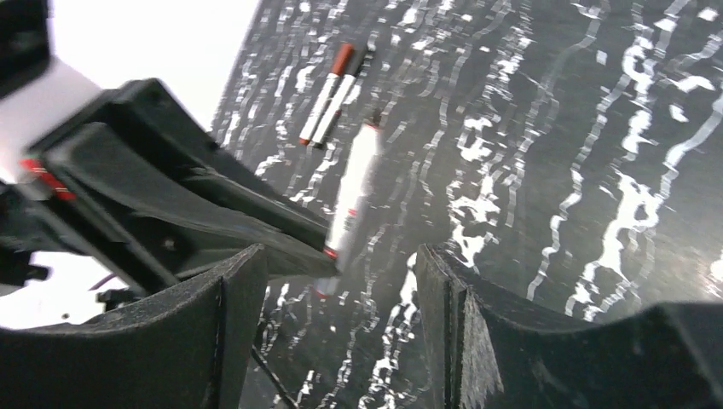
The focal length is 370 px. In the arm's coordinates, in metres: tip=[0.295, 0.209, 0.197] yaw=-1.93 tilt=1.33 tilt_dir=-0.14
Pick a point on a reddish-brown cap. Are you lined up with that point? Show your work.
Reddish-brown cap: pixel (343, 58)
Going straight down, the gripper lands at: (510, 295)
Error right in the picture: about -0.159 m
Error up in the picture: about 0.314 m
Picture right, in the arm's axes = (cos(yaw), sin(yaw)) = (cos(-1.93), sin(-1.93)) = (-0.352, -0.936)
Picture up, in the arm's axes = (-sin(yaw), cos(yaw)) = (0.936, -0.352)
Move = error right * picture right + error up * picture up = -0.159 * (-0.352, -0.936) + 0.314 * (0.936, -0.352) = (0.350, 0.038) m
New position = tip + move = (0.295, 0.209) + (0.350, 0.038) = (0.645, 0.247) m
Distance to move = sqrt(0.350^2 + 0.038^2) = 0.352 m
Lined up (within 0.02 m)? 0.352 >= 0.02, so no
